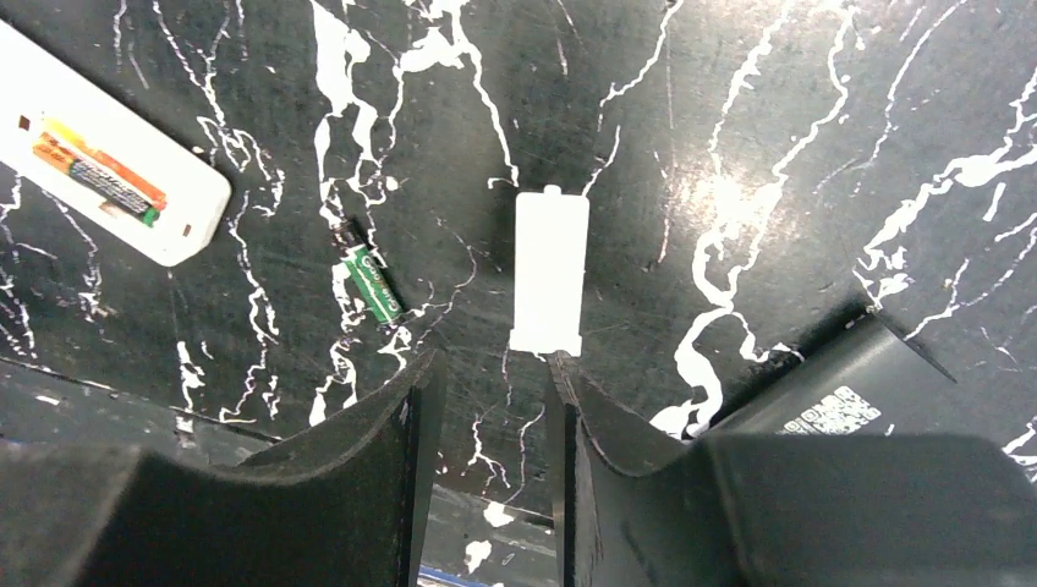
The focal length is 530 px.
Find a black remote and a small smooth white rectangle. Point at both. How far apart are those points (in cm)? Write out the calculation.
Black remote: pixel (844, 391), depth ≈ 17.9 cm
Small smooth white rectangle: pixel (549, 272), depth ≈ 18.9 cm
Gap across the image ≈ 10.8 cm
Depth gap = 18.9 − 17.9 = 1.0 cm
Straight-line distance = √(gap across the image² + depth gap²) = √(10.8² + 1.0²) = 10.8 cm
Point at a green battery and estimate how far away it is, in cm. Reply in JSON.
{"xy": [371, 284], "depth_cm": 19.5}
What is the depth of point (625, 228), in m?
0.178
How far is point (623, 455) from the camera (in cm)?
7.5
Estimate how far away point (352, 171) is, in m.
0.183
